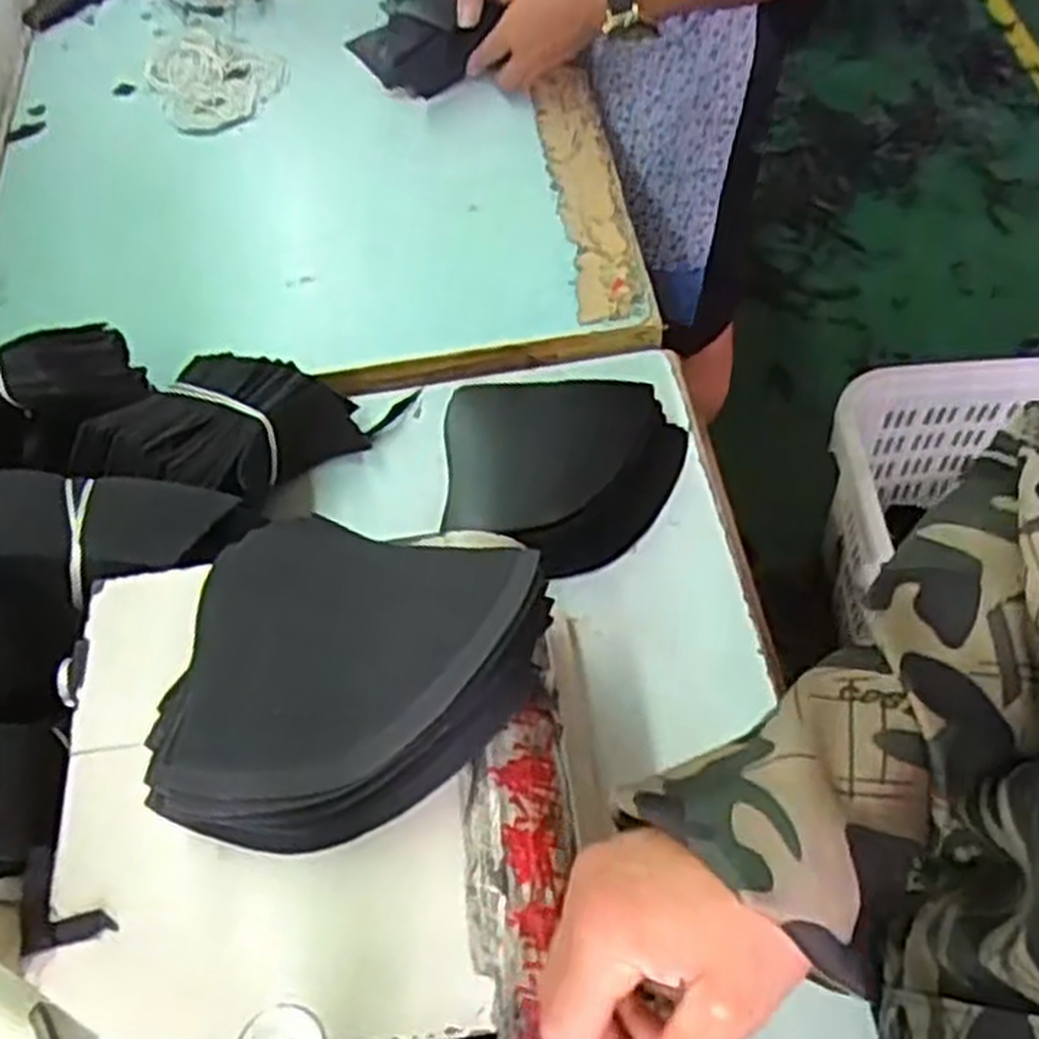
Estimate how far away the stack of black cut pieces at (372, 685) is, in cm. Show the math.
Endpoints: (167, 693), (528, 693)
True size: about 15.4 cm
Apparent size = 528 - 167 = 361 px
Focal length: about 970 px
Distance = focal length * true size / apparent size = 970 * 15.4 / 361 = 41.4 cm
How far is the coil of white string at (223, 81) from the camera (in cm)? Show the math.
Endpoints: (143, 75), (287, 75)
True size: about 13.2 cm
Apparent size = 287 - 143 = 144 px
Distance = focal length * true size / apparent size = 970 * 13.2 / 144 = 88.9 cm
